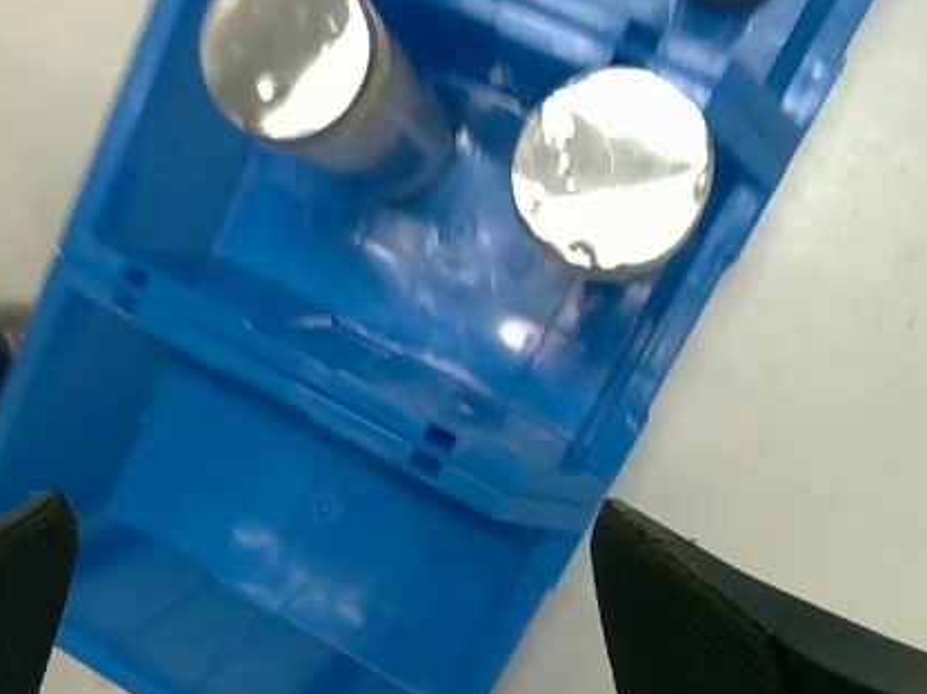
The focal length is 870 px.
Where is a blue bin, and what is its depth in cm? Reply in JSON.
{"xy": [334, 421], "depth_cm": 32.6}
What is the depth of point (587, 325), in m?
0.40
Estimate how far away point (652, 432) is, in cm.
40.4
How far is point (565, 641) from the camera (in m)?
0.42
